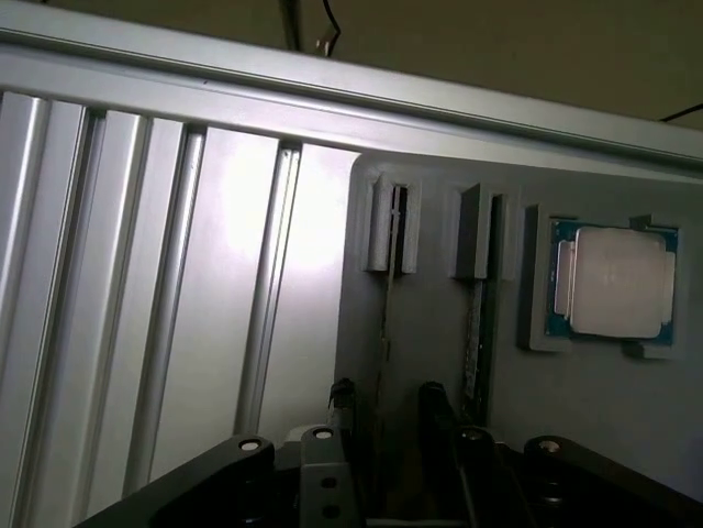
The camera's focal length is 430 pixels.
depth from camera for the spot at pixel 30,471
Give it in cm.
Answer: About 16.7 cm
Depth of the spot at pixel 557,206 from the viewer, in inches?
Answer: About 6.9 in
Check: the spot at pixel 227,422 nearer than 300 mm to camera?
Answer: Yes
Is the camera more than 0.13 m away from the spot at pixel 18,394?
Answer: Yes
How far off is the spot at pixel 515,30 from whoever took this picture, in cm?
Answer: About 107.8 cm
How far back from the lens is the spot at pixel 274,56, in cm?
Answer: About 17.7 cm
